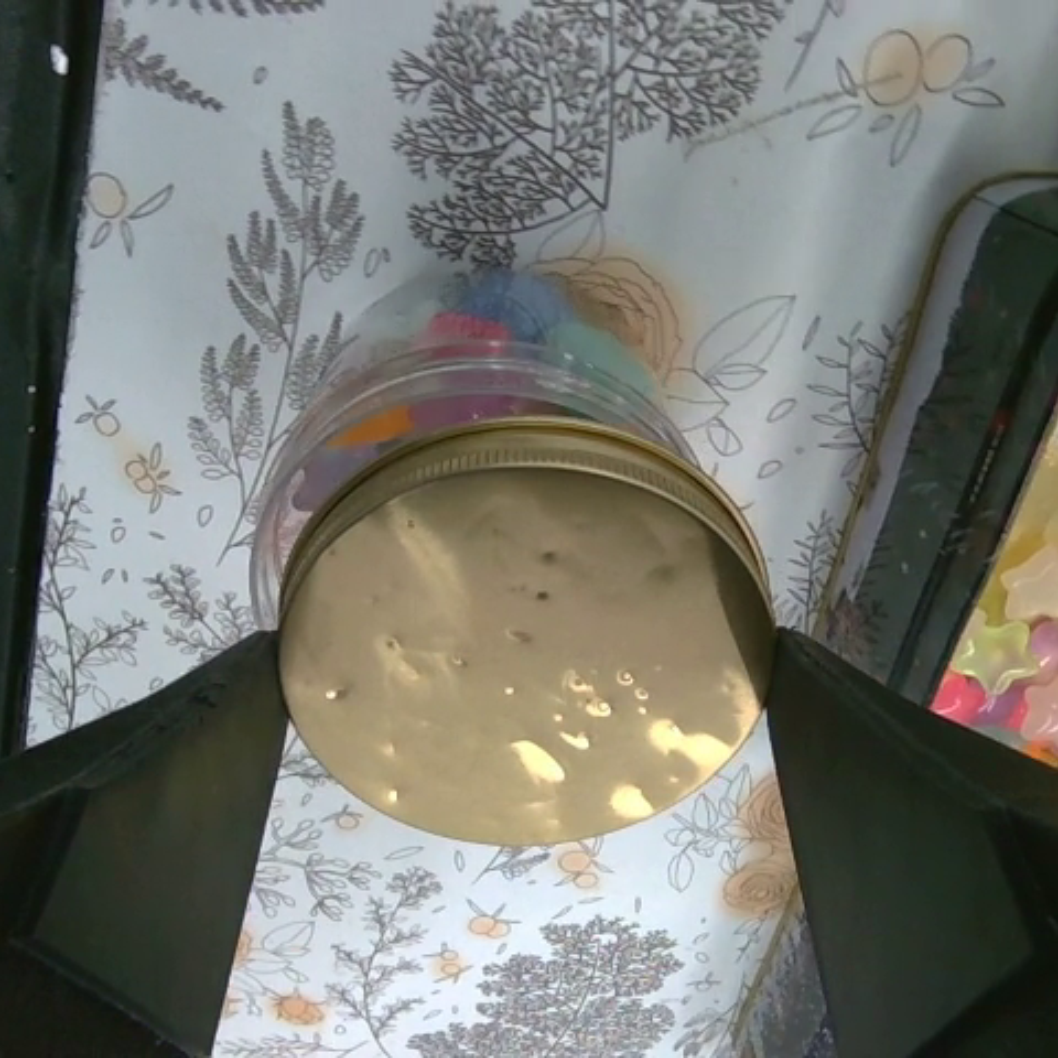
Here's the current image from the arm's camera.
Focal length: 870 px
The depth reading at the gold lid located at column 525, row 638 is 13.5 cm.
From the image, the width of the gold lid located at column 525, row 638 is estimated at 7.7 cm.
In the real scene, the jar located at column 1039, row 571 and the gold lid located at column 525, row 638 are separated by 15.2 cm, point to point.
